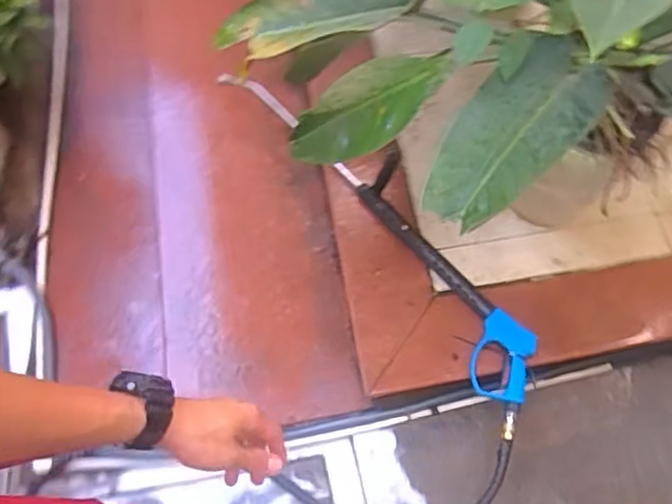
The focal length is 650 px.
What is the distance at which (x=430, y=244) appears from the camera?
147.4 centimetres

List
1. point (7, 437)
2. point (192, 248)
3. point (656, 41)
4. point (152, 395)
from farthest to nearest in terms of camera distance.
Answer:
point (192, 248) → point (656, 41) → point (152, 395) → point (7, 437)

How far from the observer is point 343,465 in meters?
1.452

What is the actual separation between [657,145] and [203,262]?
3.391ft

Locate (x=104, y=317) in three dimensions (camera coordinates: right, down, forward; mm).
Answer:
(-555, 157, 1641)

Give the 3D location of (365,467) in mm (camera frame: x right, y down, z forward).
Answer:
(69, 475, 1440)

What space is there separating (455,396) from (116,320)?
83.8 cm

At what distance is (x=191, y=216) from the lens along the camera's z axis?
64.62 inches

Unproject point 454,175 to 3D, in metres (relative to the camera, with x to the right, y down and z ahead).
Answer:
(0.154, -0.099, 0.822)

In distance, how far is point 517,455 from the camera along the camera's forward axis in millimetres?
1438

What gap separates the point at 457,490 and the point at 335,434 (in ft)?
0.953

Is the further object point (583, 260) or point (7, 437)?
point (583, 260)

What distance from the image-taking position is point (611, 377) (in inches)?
57.40

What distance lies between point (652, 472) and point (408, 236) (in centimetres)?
76.0

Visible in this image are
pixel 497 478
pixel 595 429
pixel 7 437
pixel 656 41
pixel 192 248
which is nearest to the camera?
pixel 7 437

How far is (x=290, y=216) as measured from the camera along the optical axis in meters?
1.623

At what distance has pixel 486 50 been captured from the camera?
1.021m

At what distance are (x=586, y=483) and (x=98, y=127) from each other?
146.9 cm

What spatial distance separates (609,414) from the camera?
1.441m

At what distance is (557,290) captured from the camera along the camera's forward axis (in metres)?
1.468

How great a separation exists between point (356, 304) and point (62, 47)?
1.007 meters

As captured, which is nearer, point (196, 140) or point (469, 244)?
point (469, 244)

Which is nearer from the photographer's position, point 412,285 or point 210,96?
point 412,285
